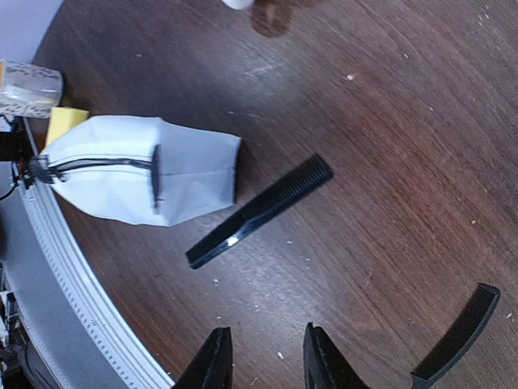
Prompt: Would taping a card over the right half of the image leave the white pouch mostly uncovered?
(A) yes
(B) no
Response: A

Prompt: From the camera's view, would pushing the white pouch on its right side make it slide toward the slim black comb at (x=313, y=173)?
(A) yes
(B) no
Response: B

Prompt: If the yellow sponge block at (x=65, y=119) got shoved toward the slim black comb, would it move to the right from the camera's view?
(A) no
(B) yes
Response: B

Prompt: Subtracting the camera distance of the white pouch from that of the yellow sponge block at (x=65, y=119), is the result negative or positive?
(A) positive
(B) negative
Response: A

